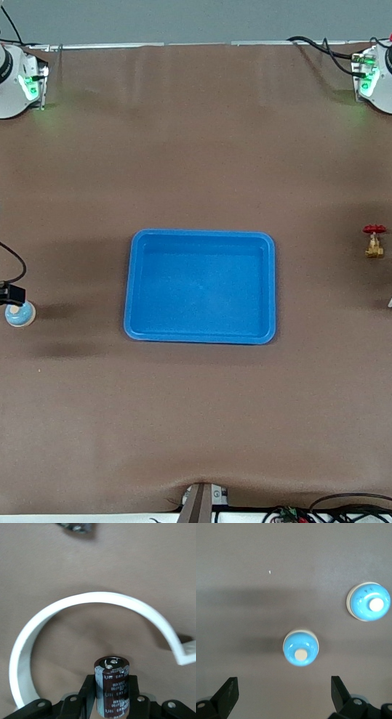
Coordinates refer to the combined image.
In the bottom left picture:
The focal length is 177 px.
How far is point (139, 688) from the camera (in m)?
0.188
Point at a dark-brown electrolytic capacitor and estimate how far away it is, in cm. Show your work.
Pixel: (112, 686)
Edge pixels: (111, 656), (111, 718)
Apparent span = 718 - 656 = 62 px
Physical span: about 5.2 cm
Depth = focal length * physical span / apparent span = 177 * 5.2 / 62 = 14.8 cm
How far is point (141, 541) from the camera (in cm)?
15.1
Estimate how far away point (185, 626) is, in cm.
17.1
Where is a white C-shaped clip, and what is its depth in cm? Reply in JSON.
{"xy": [89, 600], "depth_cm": 14.9}
